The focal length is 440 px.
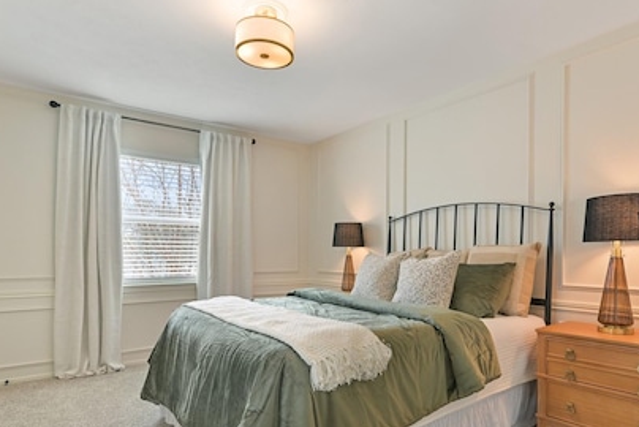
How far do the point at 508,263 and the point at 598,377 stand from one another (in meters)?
0.85

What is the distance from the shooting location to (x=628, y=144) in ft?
8.39

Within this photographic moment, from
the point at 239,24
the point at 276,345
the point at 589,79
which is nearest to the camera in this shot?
the point at 276,345

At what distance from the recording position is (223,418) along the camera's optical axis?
1.81 metres

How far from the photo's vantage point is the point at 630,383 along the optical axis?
6.71ft

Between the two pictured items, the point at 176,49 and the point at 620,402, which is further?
the point at 176,49

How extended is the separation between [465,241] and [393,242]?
0.85 m

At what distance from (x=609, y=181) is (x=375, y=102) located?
2007 millimetres

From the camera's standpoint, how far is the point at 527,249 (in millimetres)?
2891

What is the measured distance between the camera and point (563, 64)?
9.55 ft

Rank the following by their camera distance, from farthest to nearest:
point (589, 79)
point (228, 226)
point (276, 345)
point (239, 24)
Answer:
point (228, 226) → point (589, 79) → point (239, 24) → point (276, 345)

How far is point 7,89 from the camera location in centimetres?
376

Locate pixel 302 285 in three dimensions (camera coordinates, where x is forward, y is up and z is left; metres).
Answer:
(5.30, -0.89, 0.19)

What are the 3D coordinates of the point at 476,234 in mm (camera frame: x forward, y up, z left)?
(3391, -176, -1239)

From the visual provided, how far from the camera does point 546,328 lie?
7.97ft

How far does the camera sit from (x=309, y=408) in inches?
61.2

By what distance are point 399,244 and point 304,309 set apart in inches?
65.3

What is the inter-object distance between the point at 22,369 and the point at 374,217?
3.37m

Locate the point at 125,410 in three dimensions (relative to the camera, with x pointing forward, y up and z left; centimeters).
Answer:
(298, -136, 133)

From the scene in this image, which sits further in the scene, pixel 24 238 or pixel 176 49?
pixel 24 238

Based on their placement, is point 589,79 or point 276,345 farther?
point 589,79

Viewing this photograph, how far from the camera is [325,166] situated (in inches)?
205

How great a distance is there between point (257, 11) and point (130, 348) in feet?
10.8
